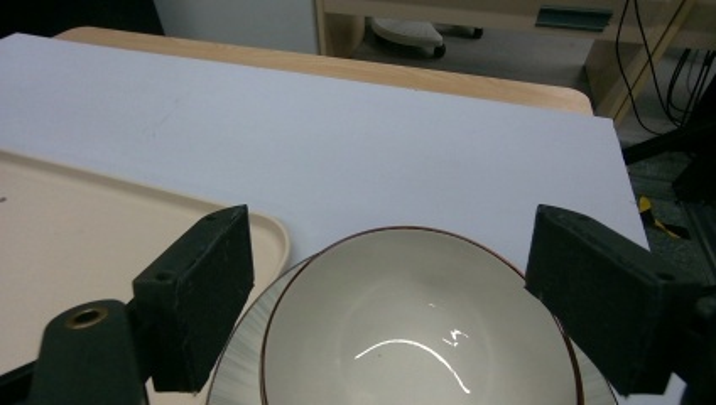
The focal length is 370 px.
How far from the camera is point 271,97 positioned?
0.401 metres

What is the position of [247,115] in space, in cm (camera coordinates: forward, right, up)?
(37.6, -11.3, 8.9)

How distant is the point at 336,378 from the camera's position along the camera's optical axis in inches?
7.00

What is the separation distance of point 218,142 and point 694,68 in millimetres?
1617

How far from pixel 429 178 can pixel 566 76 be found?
1635 millimetres

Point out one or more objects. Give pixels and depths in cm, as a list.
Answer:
- bowl [406,329]: 19.3 cm

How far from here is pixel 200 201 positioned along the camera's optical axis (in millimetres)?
274

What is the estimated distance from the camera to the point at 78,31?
60.5 cm

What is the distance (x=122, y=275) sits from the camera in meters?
0.238

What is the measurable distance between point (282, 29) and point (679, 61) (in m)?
1.412

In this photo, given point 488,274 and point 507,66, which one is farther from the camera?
point 507,66

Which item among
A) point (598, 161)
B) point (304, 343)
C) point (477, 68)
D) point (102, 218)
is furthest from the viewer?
point (477, 68)

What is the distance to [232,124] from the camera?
0.364 m

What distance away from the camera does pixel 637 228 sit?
26.2 centimetres

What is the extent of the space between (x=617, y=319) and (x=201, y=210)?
0.265 m

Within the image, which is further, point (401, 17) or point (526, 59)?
point (526, 59)

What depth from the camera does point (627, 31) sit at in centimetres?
113.1

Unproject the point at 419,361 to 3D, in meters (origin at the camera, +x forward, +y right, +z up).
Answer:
(0.187, 0.032, -0.082)
